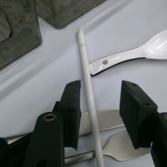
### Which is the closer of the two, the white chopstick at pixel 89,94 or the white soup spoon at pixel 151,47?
The white chopstick.

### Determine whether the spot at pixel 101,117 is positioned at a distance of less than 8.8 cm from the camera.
No.

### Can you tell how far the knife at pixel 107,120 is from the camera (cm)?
Around 14.5 cm.

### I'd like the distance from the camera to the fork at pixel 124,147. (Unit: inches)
Around 5.2 in.

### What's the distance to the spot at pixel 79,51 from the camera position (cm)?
Around 19.0 cm.

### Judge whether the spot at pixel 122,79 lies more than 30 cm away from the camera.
No.

